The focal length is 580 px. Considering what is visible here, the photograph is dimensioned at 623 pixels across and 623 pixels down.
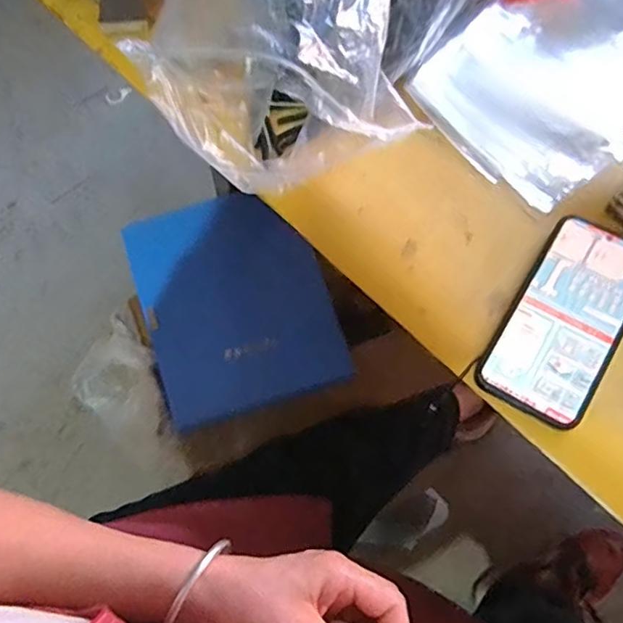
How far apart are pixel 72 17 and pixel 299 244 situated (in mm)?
369

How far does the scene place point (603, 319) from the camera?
1.443ft

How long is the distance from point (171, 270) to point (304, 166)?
40.7 cm

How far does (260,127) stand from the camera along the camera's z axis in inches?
19.55

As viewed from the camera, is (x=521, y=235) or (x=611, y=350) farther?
(x=521, y=235)

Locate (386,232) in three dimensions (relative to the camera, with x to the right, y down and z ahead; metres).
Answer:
(0.058, -0.061, 0.476)

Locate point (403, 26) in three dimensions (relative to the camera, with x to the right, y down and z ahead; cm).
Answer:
(7.2, -22.7, 49.2)

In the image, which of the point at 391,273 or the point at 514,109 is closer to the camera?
the point at 391,273

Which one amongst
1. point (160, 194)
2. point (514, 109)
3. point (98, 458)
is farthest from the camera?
point (160, 194)

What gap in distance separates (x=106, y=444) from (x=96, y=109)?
33.64 inches

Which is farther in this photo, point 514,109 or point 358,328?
point 358,328

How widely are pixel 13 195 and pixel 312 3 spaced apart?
1.192 meters

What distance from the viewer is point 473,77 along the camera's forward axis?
54.4 centimetres

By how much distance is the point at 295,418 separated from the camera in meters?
0.850

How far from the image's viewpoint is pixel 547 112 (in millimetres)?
532

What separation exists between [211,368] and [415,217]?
0.416 metres

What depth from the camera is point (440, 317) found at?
0.450 metres

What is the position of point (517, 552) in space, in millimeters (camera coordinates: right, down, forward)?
(387, 460, 1086)

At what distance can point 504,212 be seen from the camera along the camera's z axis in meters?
0.491

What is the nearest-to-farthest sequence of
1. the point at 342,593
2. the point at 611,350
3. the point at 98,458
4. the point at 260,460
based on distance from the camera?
1. the point at 342,593
2. the point at 611,350
3. the point at 260,460
4. the point at 98,458

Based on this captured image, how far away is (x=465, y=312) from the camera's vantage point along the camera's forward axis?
1.480 ft

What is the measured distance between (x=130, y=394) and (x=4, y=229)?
0.734 meters

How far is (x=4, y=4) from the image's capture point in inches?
64.52
